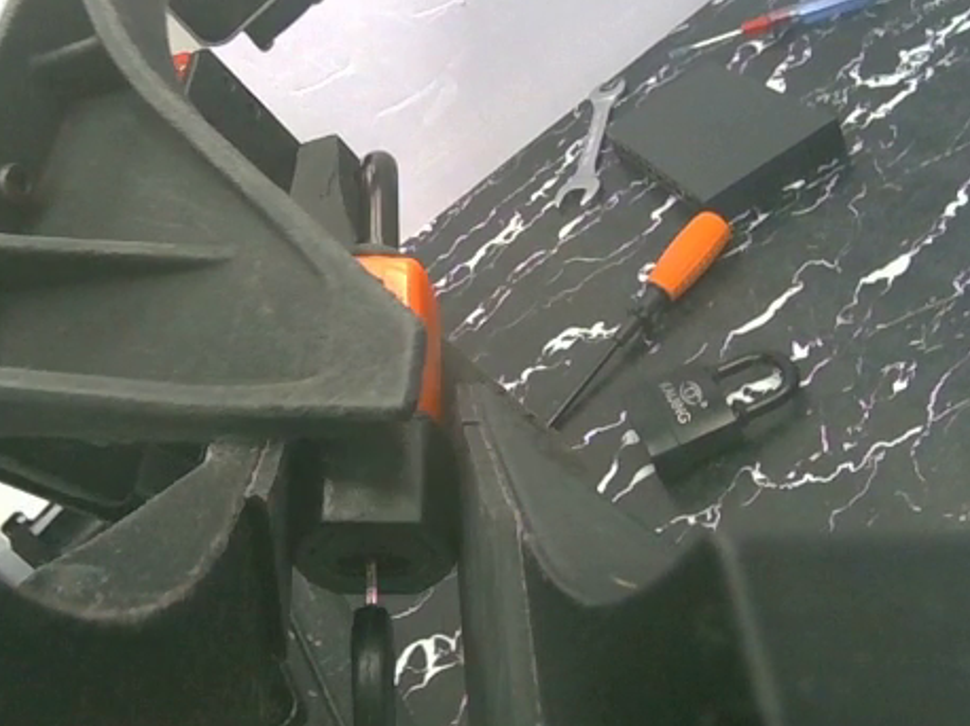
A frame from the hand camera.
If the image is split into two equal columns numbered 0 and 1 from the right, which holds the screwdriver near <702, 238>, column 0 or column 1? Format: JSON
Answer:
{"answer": "column 0"}
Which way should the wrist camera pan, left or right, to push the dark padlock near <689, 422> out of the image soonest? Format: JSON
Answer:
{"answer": "left"}
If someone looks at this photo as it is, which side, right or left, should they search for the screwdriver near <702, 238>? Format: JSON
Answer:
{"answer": "right"}
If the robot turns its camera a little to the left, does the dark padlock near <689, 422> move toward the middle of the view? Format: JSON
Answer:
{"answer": "no"}
